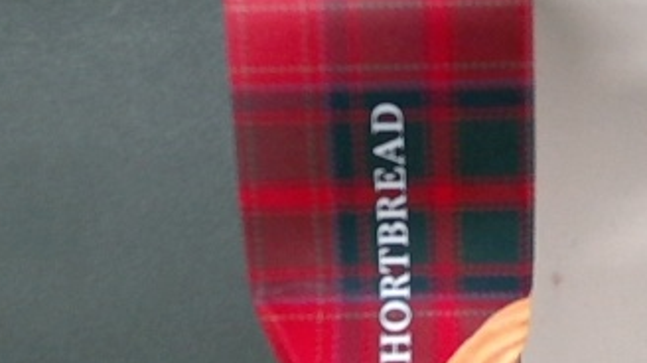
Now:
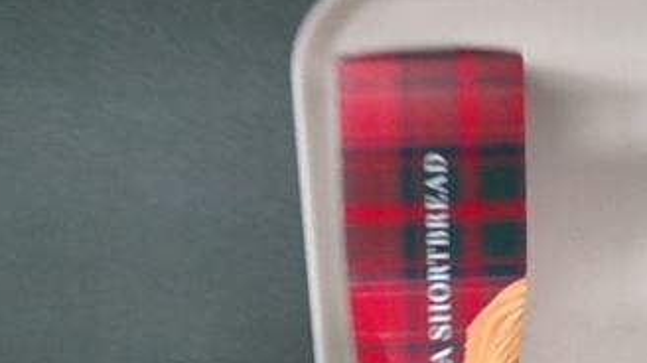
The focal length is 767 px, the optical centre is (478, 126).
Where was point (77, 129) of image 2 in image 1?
[51, 54]
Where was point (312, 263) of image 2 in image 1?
hidden
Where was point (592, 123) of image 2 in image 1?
[637, 37]
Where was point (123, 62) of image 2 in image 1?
out of view
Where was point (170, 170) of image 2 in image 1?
[158, 99]
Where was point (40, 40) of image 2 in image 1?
out of view
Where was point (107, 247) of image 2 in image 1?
[92, 187]
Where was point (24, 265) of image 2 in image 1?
[0, 208]
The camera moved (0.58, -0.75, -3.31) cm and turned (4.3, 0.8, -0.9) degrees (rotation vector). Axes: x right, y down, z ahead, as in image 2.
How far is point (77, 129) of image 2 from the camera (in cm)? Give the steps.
In image 1: (51, 54)
Lens distortion: small
Corrected for the turn = (51, 54) rotated by (-4.3, -0.8, 0.9) degrees = (40, 105)
Disparity in x = 40 - 77 = -37 px
Pixels from centre = 40 - 478 = -438 px
Depth = (focal length · move right - pixels from centre · move ahead) / disparity = (767 · 0.58 - (-438) · (-3.31)) / (-37) = (444.86 - 1449.78) / (-37) = -1004.92 / (-37) = 27.2 cm
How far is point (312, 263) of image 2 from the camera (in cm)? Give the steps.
In image 1: hidden, so can't triangulate
Depth by eye ≈ 26.9 cm
